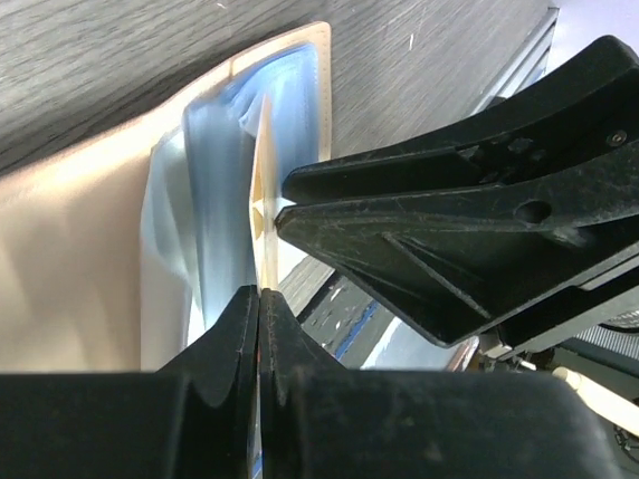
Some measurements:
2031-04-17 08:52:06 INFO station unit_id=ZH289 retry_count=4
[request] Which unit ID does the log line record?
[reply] ZH289
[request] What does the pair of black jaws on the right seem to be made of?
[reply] Hard black plastic
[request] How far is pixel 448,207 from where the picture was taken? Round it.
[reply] 0.15 m
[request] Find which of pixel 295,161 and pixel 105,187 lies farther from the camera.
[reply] pixel 295,161
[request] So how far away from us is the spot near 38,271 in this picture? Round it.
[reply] 0.11 m
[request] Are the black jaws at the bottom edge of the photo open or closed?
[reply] Closed
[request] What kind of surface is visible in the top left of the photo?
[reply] Grey wood-grain surface
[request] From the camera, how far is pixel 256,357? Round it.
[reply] 0.09 m
